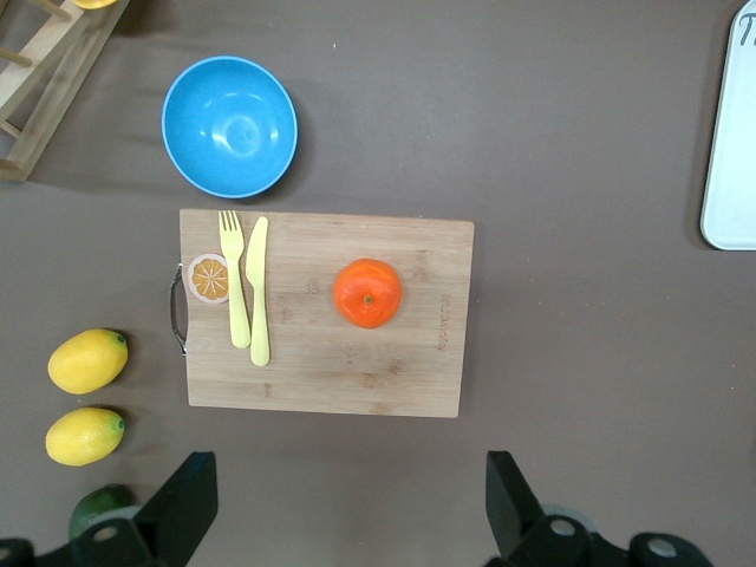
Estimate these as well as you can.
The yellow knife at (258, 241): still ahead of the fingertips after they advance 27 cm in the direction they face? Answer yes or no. yes
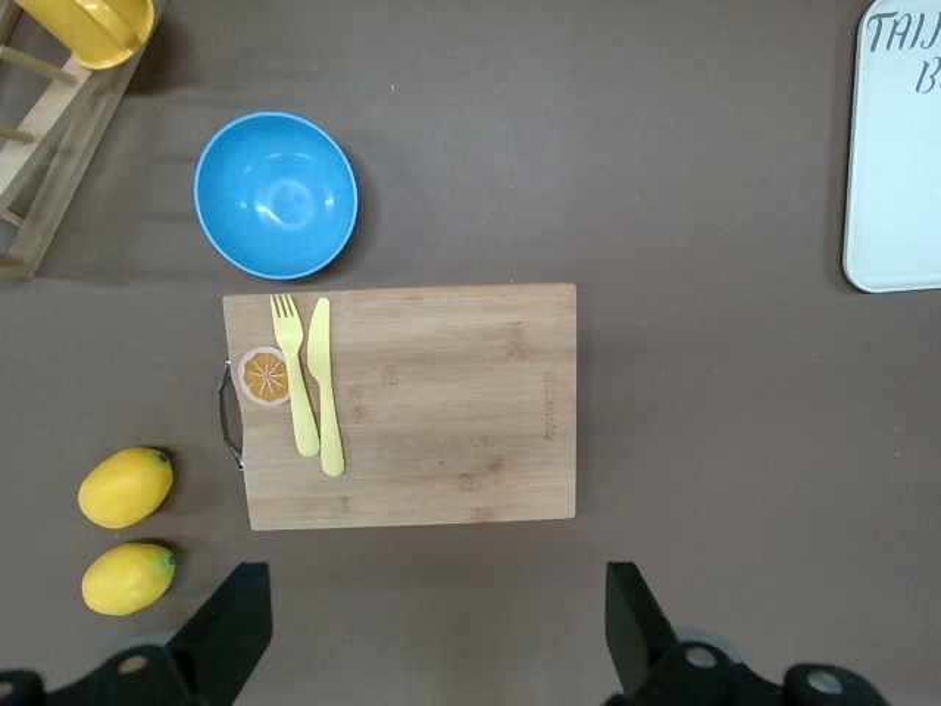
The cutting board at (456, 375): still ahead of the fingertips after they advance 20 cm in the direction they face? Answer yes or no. yes
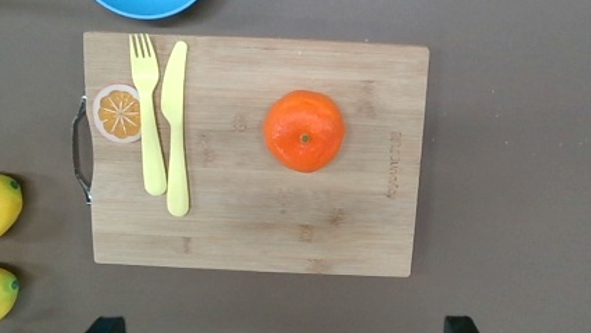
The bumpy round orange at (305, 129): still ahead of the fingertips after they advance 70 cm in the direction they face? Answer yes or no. no
